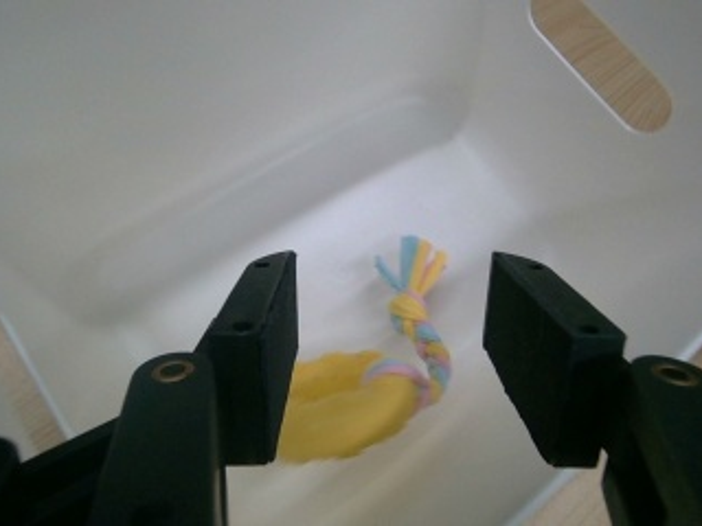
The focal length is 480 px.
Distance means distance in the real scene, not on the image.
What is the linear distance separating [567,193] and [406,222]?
0.09m

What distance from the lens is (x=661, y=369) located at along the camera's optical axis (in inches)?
2.71

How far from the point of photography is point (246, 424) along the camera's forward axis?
2.99 inches

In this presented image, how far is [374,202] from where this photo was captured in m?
0.28

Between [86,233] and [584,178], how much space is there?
0.25 metres

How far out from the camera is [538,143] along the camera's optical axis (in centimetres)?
26.3

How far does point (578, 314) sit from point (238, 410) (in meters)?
0.06

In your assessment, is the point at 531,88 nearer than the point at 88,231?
No

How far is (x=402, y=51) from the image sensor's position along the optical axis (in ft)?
0.89

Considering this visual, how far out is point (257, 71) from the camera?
0.22 meters

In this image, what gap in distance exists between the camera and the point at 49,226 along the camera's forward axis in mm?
200

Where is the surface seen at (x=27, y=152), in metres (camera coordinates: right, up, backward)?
(-0.117, 0.040, -0.169)

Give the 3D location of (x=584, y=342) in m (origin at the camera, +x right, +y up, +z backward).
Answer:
(0.035, -0.012, -0.072)

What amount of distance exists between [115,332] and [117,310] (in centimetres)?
1.1

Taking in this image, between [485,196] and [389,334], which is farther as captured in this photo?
[485,196]

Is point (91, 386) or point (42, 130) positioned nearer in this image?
point (42, 130)

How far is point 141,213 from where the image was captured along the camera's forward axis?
0.792 feet
